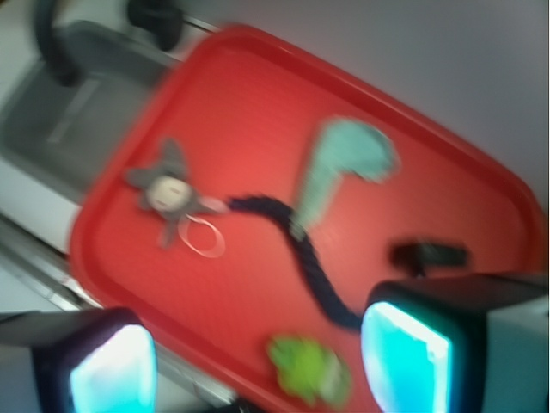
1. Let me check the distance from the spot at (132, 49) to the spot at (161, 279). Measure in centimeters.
roughly 22.9 cm
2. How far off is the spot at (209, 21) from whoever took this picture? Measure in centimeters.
roughly 28.0 cm
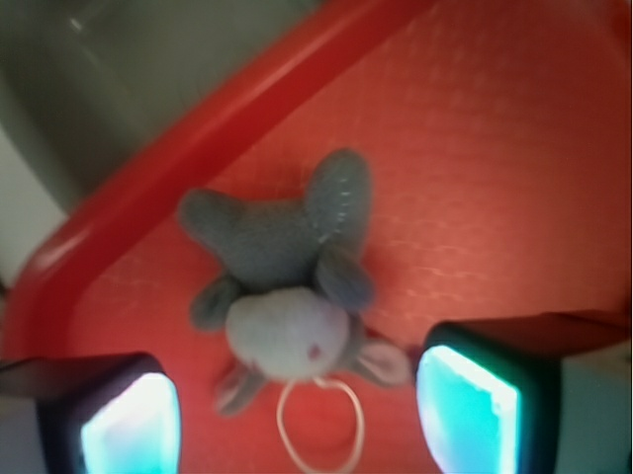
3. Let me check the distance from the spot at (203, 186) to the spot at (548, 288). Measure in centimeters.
roughly 13.7 cm
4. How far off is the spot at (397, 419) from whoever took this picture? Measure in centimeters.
roughly 12.3 cm
